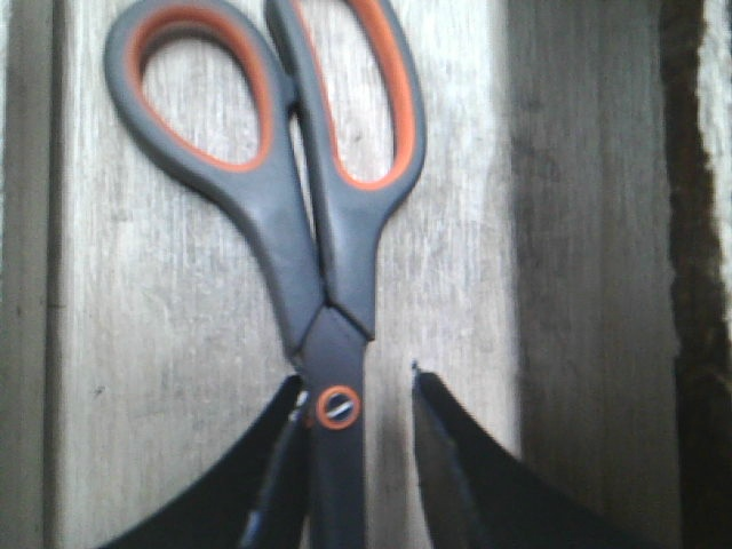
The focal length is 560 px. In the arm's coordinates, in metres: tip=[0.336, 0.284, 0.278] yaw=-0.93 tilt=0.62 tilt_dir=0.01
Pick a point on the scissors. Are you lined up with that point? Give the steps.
Scissors: at (325, 287)
Where the gripper would land, going straight down: (340, 404)
Gap right in the picture ≈ -0.001 m
Gap up in the picture ≈ 0.028 m
Picture right, in the arm's axes = (cos(yaw), sin(yaw)) = (cos(-0.93), sin(-0.93)) = (0.598, -0.802)
Picture up, in the arm's axes = (-sin(yaw), cos(yaw)) = (0.802, 0.598)
Move = gap right · picture right + gap up · picture up = -0.001 · (0.598, -0.802) + 0.028 · (0.802, 0.598) = (0.022, 0.018) m
Goal = tip + move = (0.336, 0.284) + (0.022, 0.018) = (0.358, 0.302) m
Length of the move = √(0.022² + 0.018²) = 0.028 m
Lined up (within 0.02 m)? 0.028 ≥ 0.02, so no
